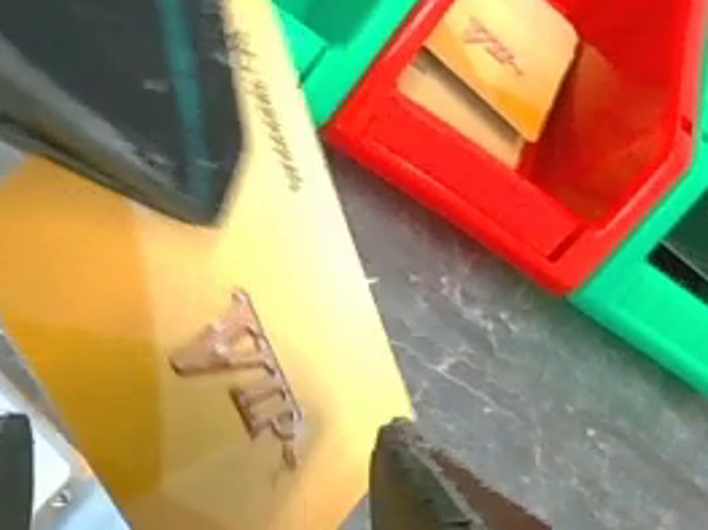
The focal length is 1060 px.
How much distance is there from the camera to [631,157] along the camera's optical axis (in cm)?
42.2

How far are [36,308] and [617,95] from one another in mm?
373

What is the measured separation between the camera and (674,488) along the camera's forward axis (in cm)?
46.4

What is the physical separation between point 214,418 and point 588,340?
345 millimetres

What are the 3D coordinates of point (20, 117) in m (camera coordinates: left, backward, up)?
(0.033, -0.100, 0.014)

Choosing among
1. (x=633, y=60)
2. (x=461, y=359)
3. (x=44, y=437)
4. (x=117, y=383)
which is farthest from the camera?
(x=633, y=60)

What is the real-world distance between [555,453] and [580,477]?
0.049 ft

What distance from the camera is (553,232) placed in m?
0.41

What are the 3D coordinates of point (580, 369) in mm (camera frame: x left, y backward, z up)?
(-93, -454, -44)

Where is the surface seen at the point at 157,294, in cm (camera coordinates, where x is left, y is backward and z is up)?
(2.4, -12.7, -0.4)

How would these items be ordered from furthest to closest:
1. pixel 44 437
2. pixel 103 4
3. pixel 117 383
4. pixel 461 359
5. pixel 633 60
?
pixel 633 60 > pixel 461 359 > pixel 44 437 > pixel 117 383 > pixel 103 4

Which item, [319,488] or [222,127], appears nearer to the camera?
[222,127]

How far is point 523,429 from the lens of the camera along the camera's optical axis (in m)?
0.42

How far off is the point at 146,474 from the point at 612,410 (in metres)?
0.35

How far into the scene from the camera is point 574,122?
46.7 centimetres

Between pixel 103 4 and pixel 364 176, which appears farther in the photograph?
pixel 364 176

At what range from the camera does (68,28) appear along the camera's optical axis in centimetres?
10.1

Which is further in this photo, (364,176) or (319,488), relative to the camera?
(364,176)

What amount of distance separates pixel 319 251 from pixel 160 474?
0.04 meters

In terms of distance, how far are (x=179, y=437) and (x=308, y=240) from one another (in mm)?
32

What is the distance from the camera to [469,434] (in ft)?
1.33

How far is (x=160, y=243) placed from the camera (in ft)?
0.41

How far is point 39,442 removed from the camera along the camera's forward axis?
0.967 feet
